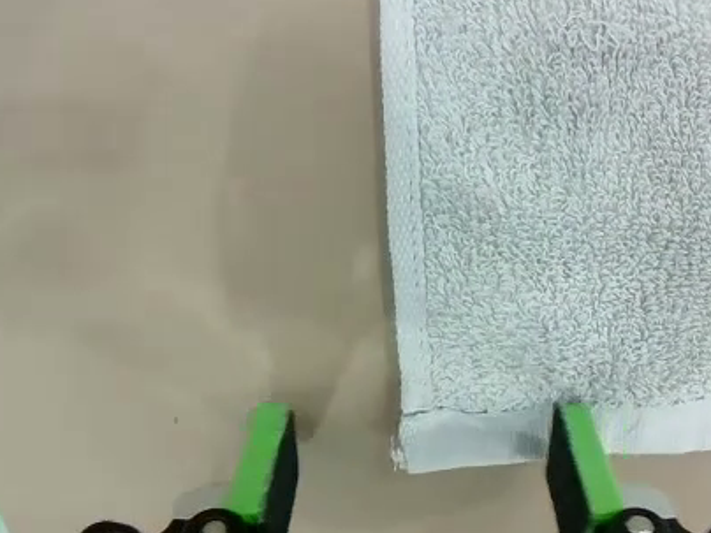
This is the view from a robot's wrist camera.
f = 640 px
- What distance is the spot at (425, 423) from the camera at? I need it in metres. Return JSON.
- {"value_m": 0.153}
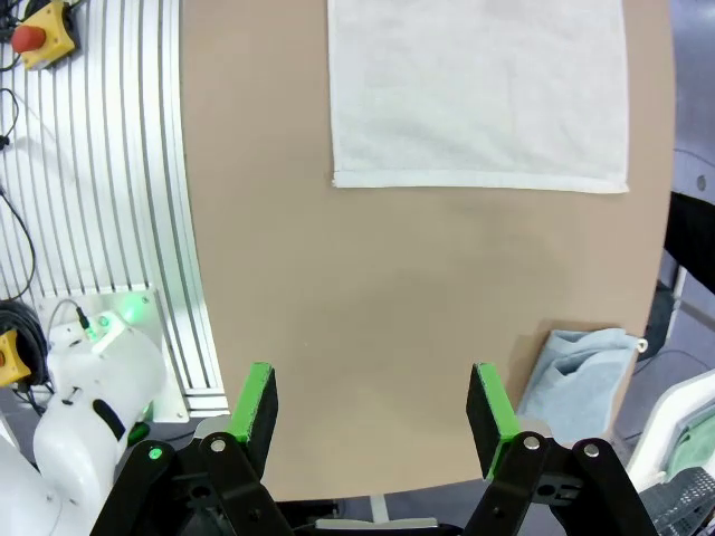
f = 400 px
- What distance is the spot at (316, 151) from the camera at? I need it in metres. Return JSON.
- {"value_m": 0.374}
